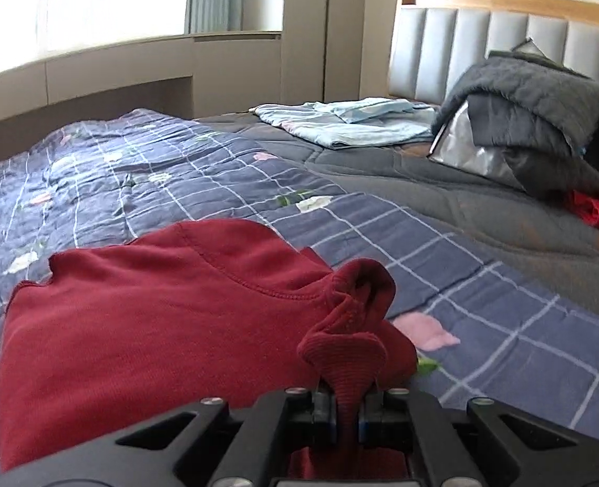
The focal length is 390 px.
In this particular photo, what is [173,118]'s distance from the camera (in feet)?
3.415

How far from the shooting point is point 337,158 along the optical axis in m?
0.789

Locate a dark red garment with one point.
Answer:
[143, 316]

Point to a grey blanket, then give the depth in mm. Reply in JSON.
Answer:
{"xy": [527, 232], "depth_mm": 475}

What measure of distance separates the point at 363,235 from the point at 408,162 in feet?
1.504

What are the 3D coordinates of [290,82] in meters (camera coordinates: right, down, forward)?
(-0.064, -0.851, 1.949)

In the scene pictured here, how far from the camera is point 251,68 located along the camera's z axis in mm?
1799

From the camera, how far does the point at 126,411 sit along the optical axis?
0.486 ft

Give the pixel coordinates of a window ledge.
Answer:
(80, 69)

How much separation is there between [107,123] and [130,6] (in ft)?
4.131

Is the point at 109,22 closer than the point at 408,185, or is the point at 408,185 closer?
the point at 408,185

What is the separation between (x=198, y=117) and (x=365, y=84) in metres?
1.010

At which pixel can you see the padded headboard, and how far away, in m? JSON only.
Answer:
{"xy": [527, 32], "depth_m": 1.082}

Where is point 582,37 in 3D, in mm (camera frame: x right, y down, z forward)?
(911, -735, 920)

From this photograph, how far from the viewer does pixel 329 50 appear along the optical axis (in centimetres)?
198.7

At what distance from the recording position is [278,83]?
1.917 m

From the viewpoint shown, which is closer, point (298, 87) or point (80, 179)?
point (80, 179)

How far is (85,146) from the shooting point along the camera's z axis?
85.8cm

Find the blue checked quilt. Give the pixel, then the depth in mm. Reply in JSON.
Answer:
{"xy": [527, 337], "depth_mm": 234}

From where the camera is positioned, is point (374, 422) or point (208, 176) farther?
point (208, 176)

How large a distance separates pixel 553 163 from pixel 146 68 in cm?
160.4

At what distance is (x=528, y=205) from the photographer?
562 millimetres
